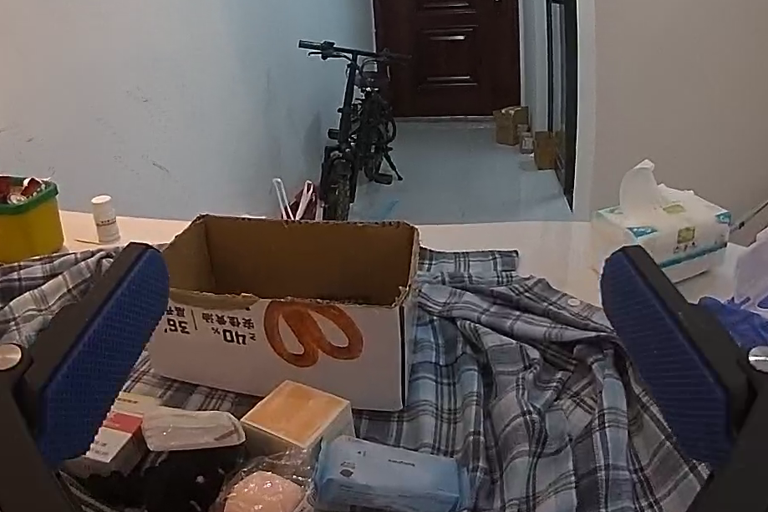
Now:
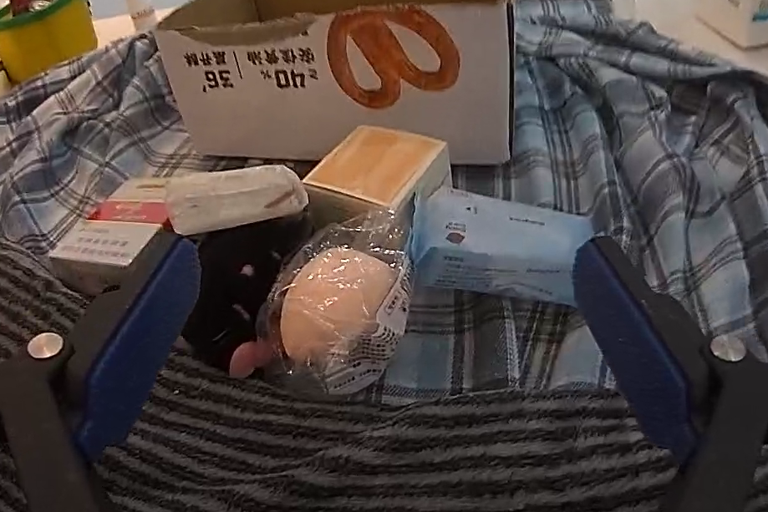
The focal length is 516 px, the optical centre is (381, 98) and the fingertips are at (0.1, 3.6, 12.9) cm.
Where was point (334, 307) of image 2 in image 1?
[261, 511]
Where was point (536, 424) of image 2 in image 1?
out of view
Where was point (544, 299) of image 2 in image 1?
out of view
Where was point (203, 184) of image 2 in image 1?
[169, 417]
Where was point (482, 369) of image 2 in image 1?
out of view
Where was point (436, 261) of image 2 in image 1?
[332, 487]
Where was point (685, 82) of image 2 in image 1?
[558, 343]
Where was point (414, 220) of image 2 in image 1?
[319, 458]
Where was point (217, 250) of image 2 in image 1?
[178, 463]
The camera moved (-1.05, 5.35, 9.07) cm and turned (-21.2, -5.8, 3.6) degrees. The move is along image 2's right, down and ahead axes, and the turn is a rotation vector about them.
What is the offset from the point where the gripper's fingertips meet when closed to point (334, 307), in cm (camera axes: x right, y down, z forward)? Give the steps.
Match in image 1: (261, 511)
Lens distortion: too large to triangulate
Depth ~ 16.5 cm
Right of the camera ~ -1.6 cm
Down from the camera ~ 7.1 cm
From the fingertips = (right, down, depth) - fingertips = (-1.6, 7.1, 16.5) - (0.1, 3.6, 12.9) = (-1.7, 3.5, 3.6) cm
Would the fingertips close on that exact spot? no
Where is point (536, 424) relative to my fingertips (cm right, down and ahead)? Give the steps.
Match in image 1: out of view, so can't triangulate
Depth ~ 13.1 cm
Right of the camera ~ 4.8 cm
Down from the camera ~ 10.1 cm
From the fingertips = (right, down, depth) - fingertips = (4.8, 10.1, 13.1) - (0.1, 3.6, 12.9) = (4.7, 6.5, 0.2) cm
Would the fingertips close on that exact spot? no
